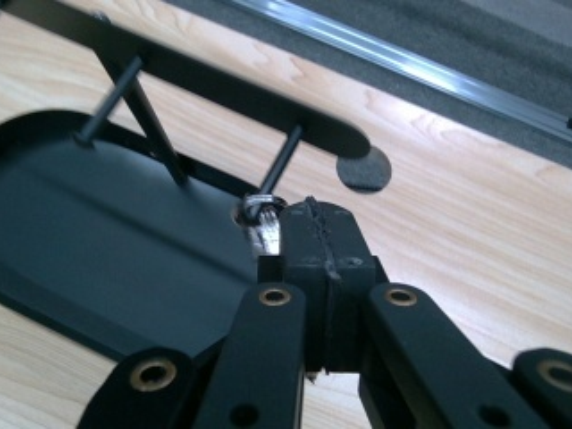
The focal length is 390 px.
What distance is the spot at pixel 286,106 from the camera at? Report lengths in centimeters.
About 13.2 centimeters.
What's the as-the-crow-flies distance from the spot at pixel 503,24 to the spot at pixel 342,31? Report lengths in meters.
About 0.544 meters.
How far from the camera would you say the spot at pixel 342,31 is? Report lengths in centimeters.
About 122.4 centimeters.
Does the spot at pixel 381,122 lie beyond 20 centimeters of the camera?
Yep.
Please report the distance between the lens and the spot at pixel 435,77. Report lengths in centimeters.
About 119.2 centimeters.
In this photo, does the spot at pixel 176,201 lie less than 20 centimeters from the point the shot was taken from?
Nope.
